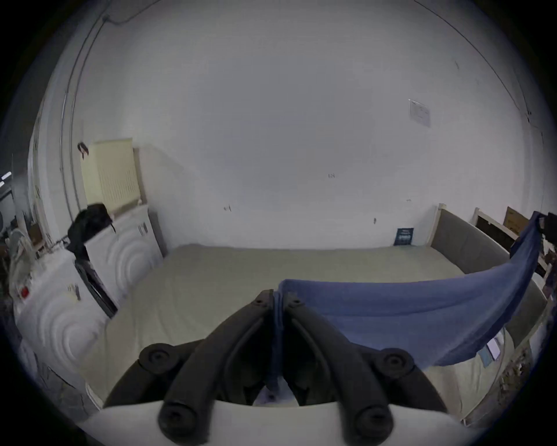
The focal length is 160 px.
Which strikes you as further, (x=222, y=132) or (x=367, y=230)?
(x=367, y=230)

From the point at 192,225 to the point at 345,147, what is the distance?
114.3 centimetres

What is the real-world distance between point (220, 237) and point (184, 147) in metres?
0.667

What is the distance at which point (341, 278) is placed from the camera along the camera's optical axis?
0.801m

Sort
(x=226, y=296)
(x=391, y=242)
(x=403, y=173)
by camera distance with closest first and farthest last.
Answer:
(x=226, y=296) < (x=403, y=173) < (x=391, y=242)

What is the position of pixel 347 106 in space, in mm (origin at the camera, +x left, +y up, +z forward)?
(-398, 680, 747)

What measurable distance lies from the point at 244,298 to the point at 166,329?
0.392m

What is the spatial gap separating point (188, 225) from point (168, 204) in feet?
0.735

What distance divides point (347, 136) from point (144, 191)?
148.5 centimetres

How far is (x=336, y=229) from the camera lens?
3.432 feet

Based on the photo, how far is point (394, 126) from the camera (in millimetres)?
760

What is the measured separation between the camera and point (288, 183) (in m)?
0.950

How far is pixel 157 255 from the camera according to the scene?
100.2 cm

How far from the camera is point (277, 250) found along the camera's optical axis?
111.5 cm

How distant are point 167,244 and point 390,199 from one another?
5.717 feet

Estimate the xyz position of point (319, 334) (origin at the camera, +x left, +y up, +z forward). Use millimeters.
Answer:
(-19, -51, 63)

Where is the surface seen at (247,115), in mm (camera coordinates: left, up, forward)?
(183, 620, 801)

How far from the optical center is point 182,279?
804 millimetres

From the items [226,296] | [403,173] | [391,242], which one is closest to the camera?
[226,296]

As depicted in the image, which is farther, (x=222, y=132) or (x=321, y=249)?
(x=321, y=249)

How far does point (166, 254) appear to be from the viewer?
1.213m

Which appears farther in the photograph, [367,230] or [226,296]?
[367,230]

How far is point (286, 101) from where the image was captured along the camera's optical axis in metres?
0.762
